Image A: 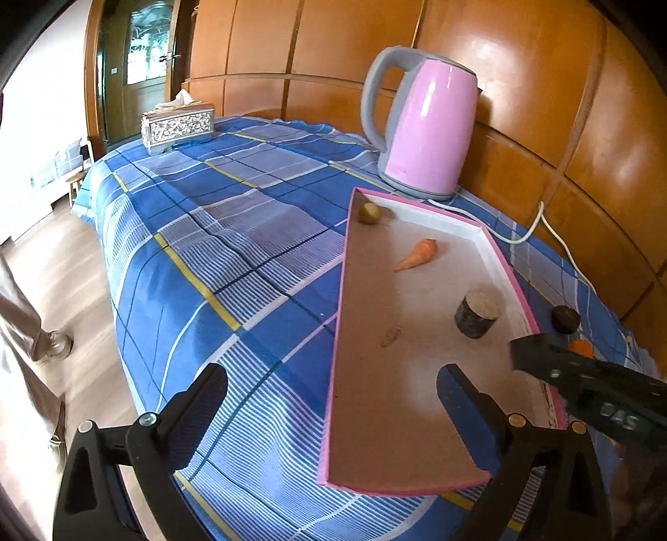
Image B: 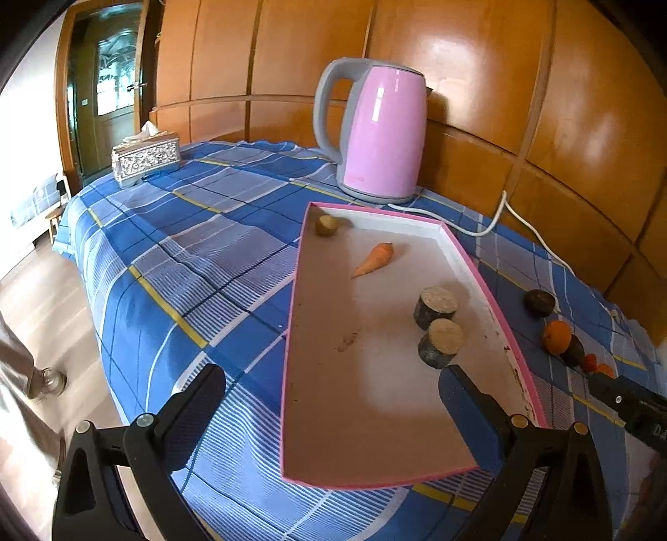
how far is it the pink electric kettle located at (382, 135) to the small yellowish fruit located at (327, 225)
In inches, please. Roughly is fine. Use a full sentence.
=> The segment joining the pink electric kettle located at (382, 135) and the small yellowish fruit located at (327, 225) has a length of 7 inches.
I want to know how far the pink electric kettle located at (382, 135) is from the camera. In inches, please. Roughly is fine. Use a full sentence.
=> Seen from the camera, the pink electric kettle located at (382, 135) lies at a depth of 13 inches.
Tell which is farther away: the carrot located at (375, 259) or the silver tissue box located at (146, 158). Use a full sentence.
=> Of the pair the carrot located at (375, 259) and the silver tissue box located at (146, 158), the one farther out is the silver tissue box.
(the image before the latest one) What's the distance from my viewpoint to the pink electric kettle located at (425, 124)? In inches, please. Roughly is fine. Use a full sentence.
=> The photo places the pink electric kettle located at (425, 124) at a depth of 12 inches.
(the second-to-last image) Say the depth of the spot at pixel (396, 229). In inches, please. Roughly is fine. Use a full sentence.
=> In camera coordinates, the spot at pixel (396, 229) has a depth of 11 inches.
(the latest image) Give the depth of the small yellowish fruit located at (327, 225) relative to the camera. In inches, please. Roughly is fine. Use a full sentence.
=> The small yellowish fruit located at (327, 225) has a depth from the camera of 11 inches.
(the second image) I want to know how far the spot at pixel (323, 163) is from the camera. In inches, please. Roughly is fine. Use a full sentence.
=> From the lens, the spot at pixel (323, 163) is about 21 inches away.
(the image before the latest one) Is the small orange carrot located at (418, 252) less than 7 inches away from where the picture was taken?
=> no
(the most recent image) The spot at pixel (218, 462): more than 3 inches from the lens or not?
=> yes
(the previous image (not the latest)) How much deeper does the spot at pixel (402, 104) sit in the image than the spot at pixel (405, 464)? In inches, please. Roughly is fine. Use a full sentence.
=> Along the optical axis, the spot at pixel (402, 104) lies beyond the spot at pixel (405, 464) by 7 inches.
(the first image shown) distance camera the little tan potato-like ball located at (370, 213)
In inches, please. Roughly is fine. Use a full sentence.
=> The distance from the camera to the little tan potato-like ball located at (370, 213) is 11 inches.
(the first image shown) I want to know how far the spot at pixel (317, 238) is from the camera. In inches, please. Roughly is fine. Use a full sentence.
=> The range from the camera to the spot at pixel (317, 238) is 10 inches.
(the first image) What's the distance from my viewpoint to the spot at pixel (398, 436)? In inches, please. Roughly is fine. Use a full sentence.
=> From the look of it, the spot at pixel (398, 436) is 5 inches from the camera.
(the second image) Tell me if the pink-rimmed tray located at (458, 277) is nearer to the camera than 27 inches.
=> yes
